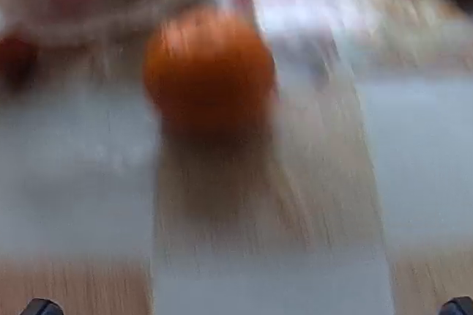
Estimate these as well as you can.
teleop here, will the orange at column 209, row 74 fit between the pads at 0.058 meters open?
Answer:
Yes
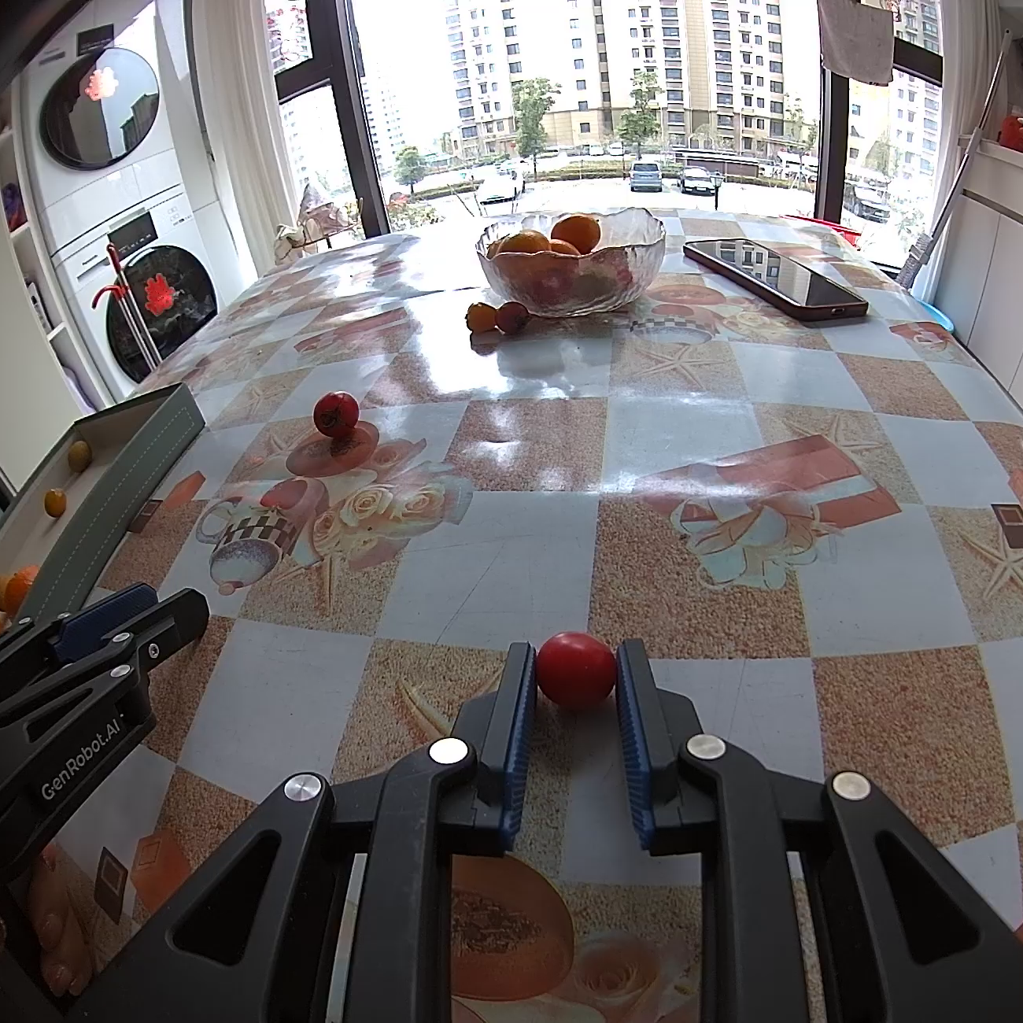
teleop here, will the small red tomato at column 574, row 662 fit between the pads at 0.01 meters open?
Answer:
No
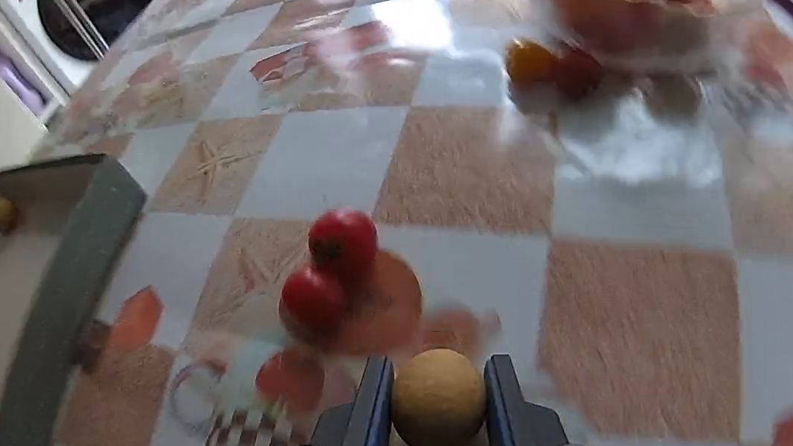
teleop here, will the red tomato at column 341, row 240 fit between the pads at 0.01 meters open?
Answer:
No
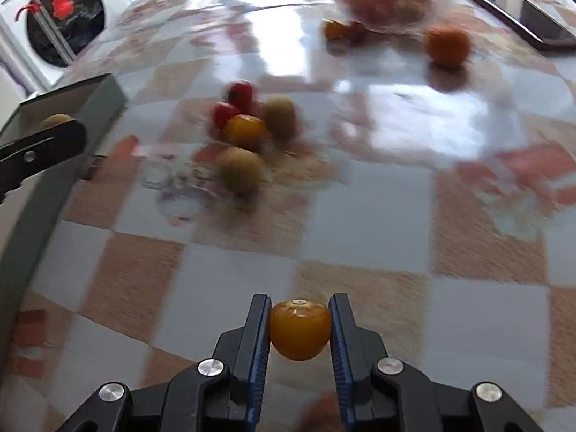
teleop here, will the yellow fruit at column 239, row 167 fit between the pads at 0.06 meters open?
Answer:
Yes
